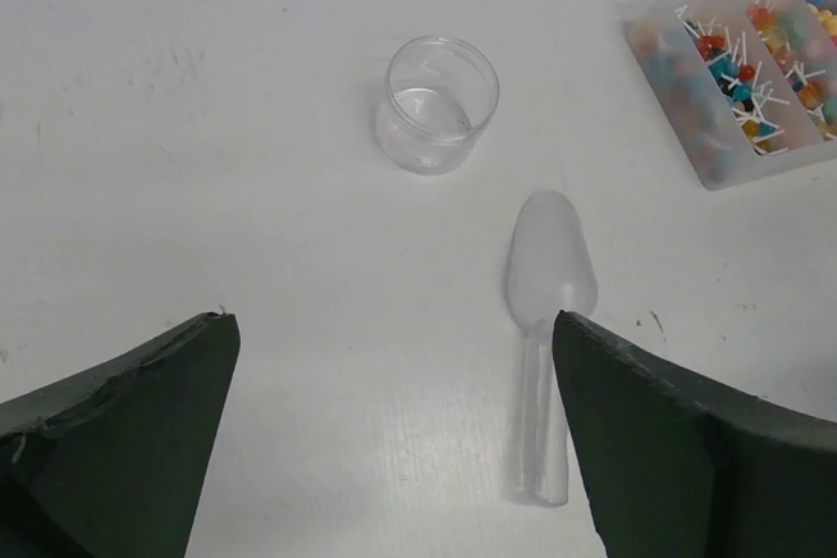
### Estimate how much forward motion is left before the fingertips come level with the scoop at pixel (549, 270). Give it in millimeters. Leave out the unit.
177

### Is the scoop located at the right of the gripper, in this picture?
yes

